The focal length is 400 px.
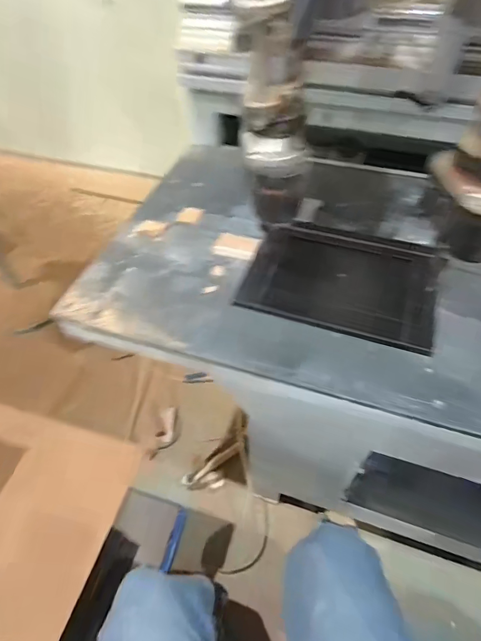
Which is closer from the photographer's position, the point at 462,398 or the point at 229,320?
the point at 462,398

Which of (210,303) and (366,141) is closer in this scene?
(210,303)

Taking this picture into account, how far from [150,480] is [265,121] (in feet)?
3.623

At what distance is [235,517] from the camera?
43.37 inches

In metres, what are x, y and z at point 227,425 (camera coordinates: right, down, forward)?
(-0.040, 0.326, 1.236)

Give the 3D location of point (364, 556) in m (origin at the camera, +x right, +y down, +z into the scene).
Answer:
(0.177, 0.338, 0.571)

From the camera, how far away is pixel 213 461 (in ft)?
3.646

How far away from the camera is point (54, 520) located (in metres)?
0.710

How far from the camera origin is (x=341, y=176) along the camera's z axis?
0.817 metres

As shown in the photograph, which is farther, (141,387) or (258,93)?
(141,387)

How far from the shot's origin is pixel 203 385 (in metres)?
1.278

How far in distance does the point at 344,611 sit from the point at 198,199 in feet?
2.339

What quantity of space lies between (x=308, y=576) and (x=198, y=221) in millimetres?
607

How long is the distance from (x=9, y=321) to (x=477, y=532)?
1669 mm

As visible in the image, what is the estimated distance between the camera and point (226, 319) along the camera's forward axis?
1.951 feet

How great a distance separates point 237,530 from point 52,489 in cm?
55.6

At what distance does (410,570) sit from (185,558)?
62.7 cm

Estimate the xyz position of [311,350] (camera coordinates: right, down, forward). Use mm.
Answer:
(97, 41, 545)

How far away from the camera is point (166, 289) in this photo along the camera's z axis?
0.625 meters

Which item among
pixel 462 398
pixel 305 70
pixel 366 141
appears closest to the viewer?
pixel 462 398

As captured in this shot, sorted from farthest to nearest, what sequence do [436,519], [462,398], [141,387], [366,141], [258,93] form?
1. [141,387]
2. [436,519]
3. [366,141]
4. [462,398]
5. [258,93]

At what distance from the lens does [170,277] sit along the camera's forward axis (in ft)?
2.090

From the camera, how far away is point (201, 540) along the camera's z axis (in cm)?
107.2
